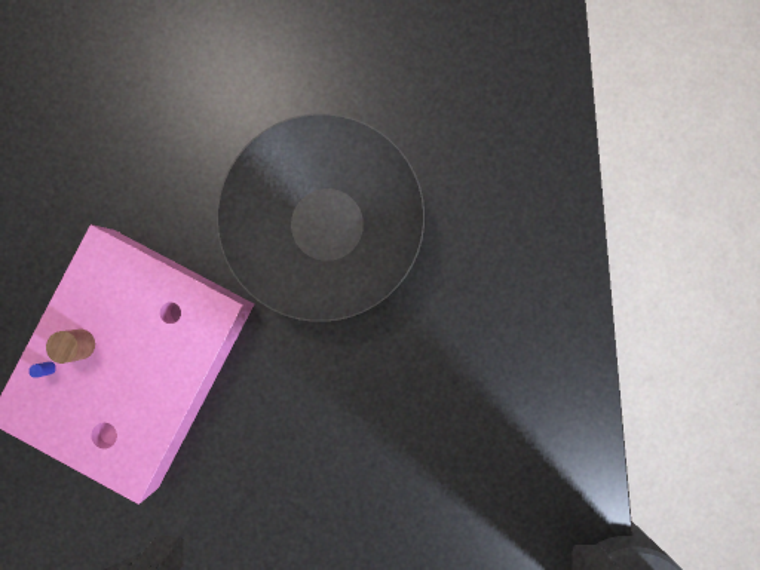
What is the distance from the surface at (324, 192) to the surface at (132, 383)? Approximately 215 mm.
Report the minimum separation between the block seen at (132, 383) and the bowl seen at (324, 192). Approximately 16 mm.
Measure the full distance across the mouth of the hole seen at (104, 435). Approximately 21 mm.
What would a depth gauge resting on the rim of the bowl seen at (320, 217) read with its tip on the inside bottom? Approximately 39 mm.
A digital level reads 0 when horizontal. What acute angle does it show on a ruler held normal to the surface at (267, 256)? Approximately 53°.
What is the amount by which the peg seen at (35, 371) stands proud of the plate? Approximately 14 mm.
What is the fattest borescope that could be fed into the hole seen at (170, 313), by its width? Approximately 17 mm.
